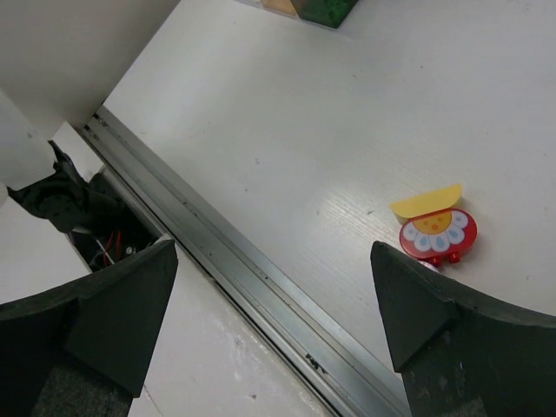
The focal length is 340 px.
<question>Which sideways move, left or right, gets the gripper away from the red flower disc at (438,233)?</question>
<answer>left</answer>
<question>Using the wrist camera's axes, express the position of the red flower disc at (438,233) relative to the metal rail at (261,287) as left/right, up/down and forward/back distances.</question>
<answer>right: 16.0 centimeters, up: 6.9 centimeters, back: 9.7 centimeters</answer>
